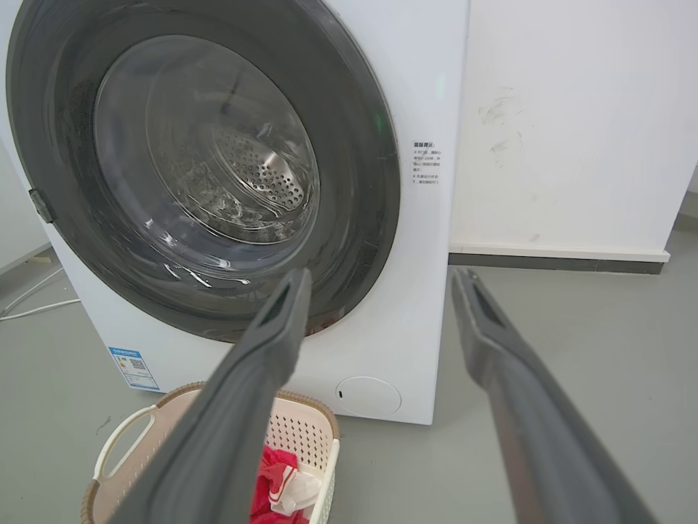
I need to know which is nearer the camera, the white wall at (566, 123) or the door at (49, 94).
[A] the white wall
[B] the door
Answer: [B] the door
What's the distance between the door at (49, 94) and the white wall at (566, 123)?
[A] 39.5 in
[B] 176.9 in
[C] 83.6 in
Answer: [A] 39.5 in
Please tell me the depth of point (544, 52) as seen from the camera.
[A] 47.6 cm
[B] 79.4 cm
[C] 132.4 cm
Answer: [B] 79.4 cm
